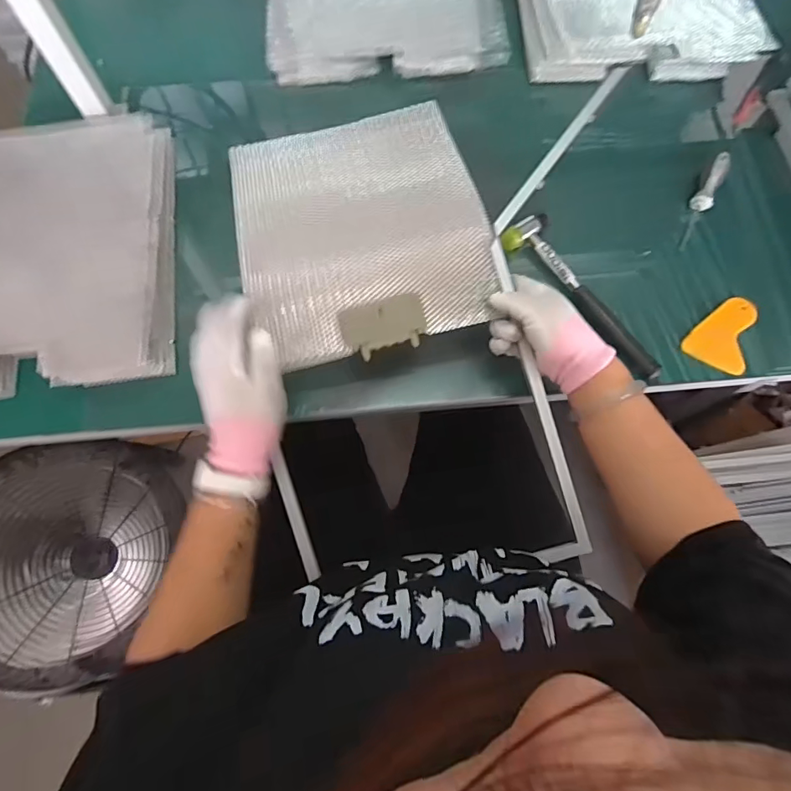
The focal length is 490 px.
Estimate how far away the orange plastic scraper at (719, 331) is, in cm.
58.3
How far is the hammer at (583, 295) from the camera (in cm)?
58.7
